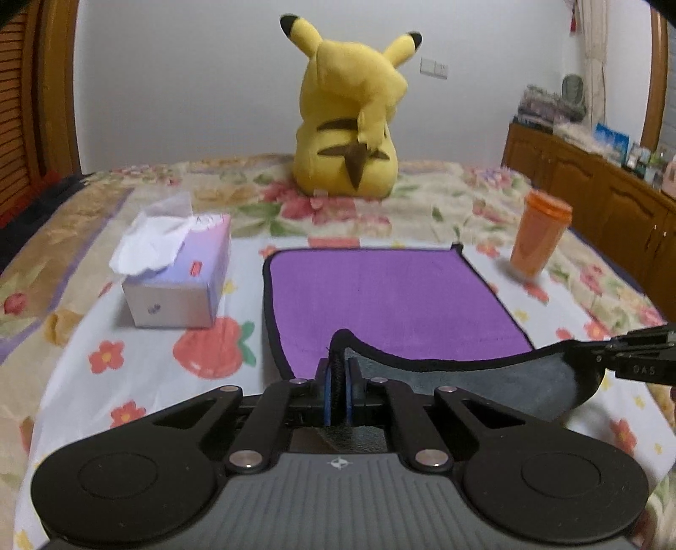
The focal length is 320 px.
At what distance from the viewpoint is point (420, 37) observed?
61.3 centimetres

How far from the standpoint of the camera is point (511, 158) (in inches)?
65.50

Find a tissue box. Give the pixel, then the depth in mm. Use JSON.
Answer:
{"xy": [178, 275], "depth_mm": 263}

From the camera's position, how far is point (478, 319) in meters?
0.349

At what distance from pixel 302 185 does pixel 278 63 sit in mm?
1081

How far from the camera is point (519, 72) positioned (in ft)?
4.469

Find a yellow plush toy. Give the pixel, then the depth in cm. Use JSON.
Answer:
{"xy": [349, 123], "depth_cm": 58.4}

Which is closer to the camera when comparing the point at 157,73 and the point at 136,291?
the point at 136,291

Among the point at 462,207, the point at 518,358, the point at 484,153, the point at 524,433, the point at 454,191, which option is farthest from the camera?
the point at 484,153

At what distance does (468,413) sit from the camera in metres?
0.076

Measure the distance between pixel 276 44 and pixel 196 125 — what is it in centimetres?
58.4

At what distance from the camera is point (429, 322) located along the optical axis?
1.101ft

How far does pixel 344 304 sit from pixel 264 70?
148.2 centimetres

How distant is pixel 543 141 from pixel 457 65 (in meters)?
0.650

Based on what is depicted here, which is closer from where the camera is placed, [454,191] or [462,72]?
[454,191]

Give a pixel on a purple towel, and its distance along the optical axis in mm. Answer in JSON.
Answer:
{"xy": [393, 296], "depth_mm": 367}

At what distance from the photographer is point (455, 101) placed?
58.80 inches

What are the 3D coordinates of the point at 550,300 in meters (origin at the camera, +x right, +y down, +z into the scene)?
(0.325, 0.011, 0.414)

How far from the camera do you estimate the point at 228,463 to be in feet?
0.185

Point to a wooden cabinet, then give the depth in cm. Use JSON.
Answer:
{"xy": [592, 191], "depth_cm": 109.8}

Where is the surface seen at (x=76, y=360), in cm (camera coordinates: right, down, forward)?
(-26.7, 6.7, 22.5)
